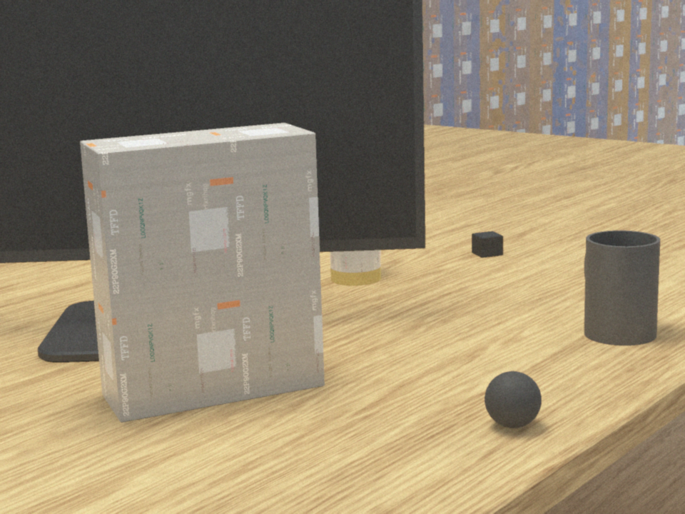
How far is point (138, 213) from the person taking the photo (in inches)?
34.99

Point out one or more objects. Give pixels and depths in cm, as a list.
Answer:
- ball (513, 399): 86.4 cm
- block (487, 244): 137.8 cm

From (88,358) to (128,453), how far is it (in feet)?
0.717

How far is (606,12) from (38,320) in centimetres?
489.7

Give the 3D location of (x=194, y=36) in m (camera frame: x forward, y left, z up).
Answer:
(1.071, 0.135, 0.202)

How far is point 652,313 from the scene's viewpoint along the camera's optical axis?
106.3 centimetres

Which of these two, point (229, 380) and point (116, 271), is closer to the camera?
point (116, 271)

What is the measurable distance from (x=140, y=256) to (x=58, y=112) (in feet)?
0.840

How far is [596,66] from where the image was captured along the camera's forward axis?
567.9cm

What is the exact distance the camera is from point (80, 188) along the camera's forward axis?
110.4cm

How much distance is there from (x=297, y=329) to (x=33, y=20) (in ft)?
1.249

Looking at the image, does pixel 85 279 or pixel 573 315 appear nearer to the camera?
pixel 573 315

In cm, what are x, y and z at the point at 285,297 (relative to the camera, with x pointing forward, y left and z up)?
(95.2, 4.7, -3.3)

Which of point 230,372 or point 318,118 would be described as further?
point 318,118

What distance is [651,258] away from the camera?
104.8cm

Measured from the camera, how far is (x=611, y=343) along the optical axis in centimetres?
106.4

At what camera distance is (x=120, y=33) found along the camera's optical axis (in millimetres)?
1070

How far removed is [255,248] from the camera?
3.060ft
